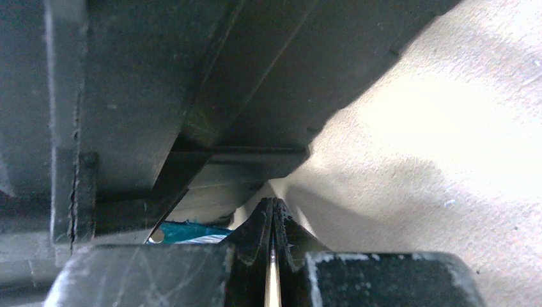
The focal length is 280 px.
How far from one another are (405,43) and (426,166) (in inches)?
1.83

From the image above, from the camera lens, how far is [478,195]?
88 mm

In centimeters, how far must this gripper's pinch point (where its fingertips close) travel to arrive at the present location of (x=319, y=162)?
3.4

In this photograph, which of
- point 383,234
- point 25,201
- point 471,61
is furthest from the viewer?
point 383,234

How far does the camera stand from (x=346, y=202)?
0.425 feet

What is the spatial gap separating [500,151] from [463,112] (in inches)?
0.65

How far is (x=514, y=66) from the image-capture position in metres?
0.081

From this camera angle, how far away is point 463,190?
3.60 inches

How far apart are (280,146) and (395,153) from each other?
0.051 metres

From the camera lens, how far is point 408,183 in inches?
4.18

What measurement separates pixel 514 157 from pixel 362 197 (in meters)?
0.056

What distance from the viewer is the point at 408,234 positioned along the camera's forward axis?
0.347 feet

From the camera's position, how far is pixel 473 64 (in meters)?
0.090

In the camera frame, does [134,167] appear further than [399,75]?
No

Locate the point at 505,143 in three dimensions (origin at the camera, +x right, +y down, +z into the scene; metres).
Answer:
(0.069, -0.004, 0.083)

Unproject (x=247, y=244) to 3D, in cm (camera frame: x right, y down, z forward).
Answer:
(-0.9, 2.6, 8.3)

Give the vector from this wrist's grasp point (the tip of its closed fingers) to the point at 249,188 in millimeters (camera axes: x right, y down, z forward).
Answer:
(-14, -8, 16)

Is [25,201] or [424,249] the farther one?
[424,249]

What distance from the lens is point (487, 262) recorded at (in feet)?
0.281

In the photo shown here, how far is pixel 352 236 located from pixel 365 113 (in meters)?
0.056

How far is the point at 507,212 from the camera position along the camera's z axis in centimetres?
8.2

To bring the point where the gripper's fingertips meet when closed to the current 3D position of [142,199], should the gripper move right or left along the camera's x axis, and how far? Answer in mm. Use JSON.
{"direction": "left", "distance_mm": 40}

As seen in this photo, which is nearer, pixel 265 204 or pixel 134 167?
pixel 134 167

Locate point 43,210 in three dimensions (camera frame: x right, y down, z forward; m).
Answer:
(-0.059, 0.013, 0.070)

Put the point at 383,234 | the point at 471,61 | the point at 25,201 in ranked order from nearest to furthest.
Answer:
the point at 25,201 → the point at 471,61 → the point at 383,234

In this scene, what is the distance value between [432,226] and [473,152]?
0.095 ft
